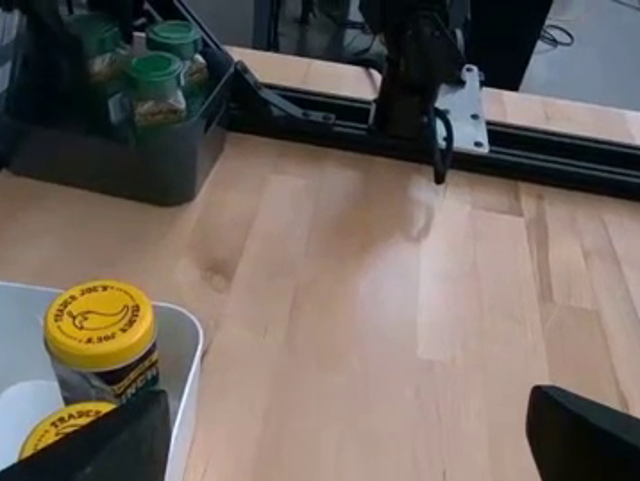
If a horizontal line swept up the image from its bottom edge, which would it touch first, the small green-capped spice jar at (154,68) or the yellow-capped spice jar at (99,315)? the yellow-capped spice jar
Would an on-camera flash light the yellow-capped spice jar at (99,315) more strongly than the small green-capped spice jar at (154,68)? yes
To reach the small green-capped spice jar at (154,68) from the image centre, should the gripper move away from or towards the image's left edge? towards
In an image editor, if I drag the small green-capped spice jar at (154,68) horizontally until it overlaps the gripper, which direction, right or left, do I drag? right
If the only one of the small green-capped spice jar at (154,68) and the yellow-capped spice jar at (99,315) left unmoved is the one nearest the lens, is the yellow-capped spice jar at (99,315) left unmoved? yes
